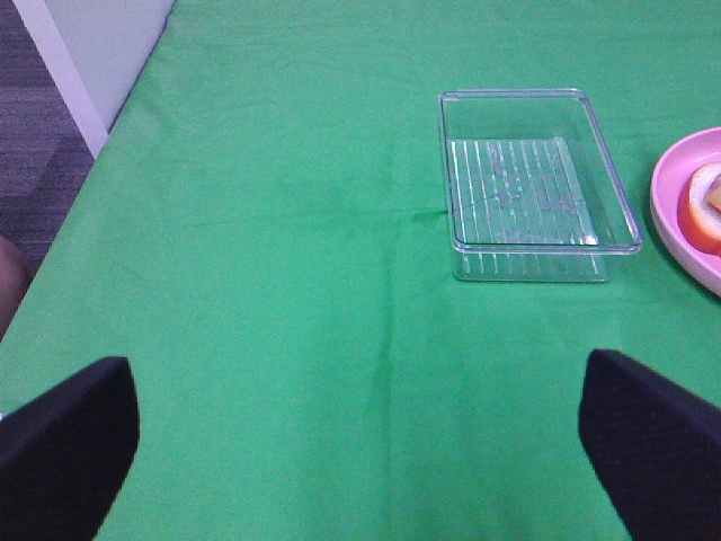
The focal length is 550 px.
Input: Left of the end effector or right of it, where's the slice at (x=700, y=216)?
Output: right
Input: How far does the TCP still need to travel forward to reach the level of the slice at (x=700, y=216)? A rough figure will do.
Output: about 0.32m
